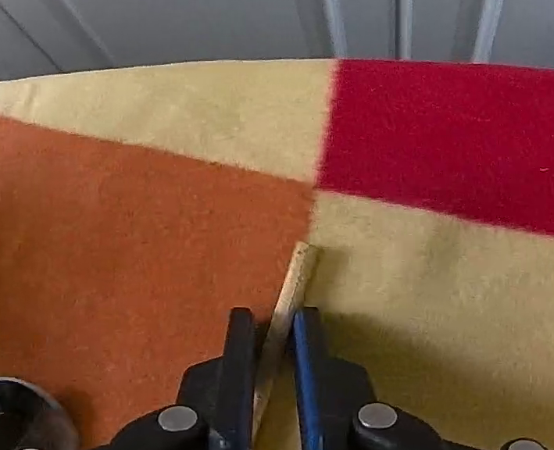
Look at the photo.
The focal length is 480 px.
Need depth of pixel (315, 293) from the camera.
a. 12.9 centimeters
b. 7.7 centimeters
a
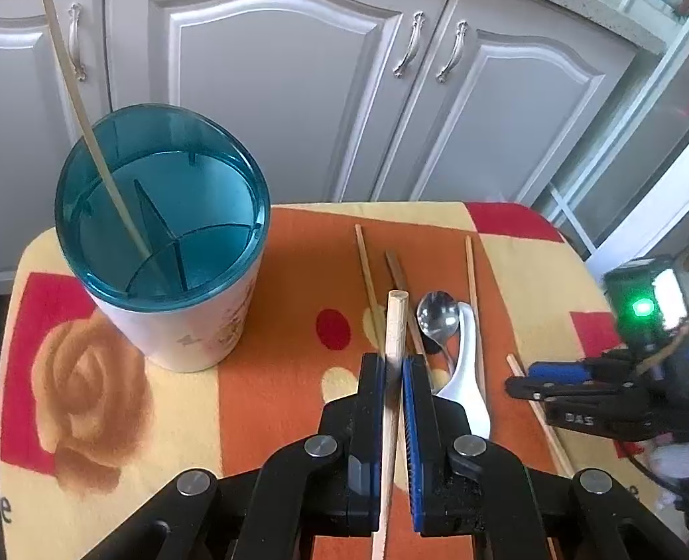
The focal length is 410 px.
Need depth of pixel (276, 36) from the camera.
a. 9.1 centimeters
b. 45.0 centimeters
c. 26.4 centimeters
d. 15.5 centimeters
b
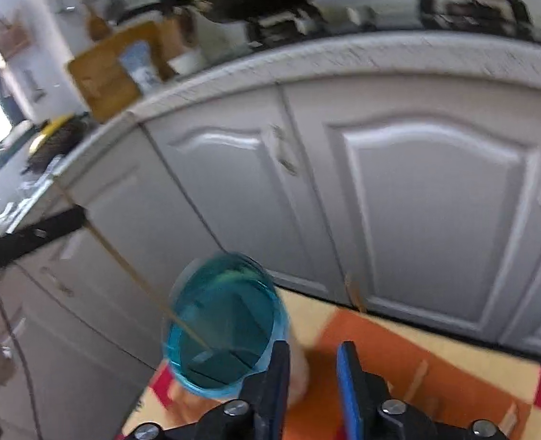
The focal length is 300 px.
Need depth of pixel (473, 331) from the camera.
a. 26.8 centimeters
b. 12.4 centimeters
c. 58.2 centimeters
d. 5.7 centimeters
c
